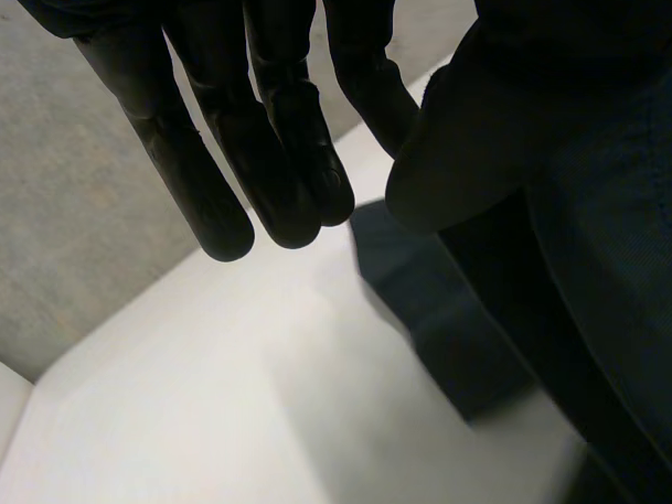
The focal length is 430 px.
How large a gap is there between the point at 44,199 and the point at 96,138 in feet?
0.358

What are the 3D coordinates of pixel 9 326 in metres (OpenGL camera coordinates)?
(-0.468, -0.108, -0.620)

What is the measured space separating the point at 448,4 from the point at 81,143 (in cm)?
63.7

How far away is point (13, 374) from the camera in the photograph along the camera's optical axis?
0.616 meters

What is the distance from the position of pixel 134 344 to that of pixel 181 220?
0.682ft

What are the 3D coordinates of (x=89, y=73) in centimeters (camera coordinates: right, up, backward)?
(-32.8, 23.9, -57.6)

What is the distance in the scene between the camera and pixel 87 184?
0.610 m

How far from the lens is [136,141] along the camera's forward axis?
61.9 centimetres

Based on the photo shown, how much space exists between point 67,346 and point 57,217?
0.199 meters

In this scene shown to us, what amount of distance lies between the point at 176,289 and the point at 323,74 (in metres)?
0.408

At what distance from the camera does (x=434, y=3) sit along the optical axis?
0.741 m

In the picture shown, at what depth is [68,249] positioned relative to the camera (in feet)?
2.045

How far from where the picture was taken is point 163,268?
68.2cm

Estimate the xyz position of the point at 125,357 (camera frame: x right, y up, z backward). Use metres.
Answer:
(-0.262, -0.132, -0.538)

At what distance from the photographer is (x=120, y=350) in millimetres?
560

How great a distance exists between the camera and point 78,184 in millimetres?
606

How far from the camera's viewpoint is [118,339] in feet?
1.930

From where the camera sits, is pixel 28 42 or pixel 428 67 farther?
pixel 428 67

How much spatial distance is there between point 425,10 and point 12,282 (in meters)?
0.772
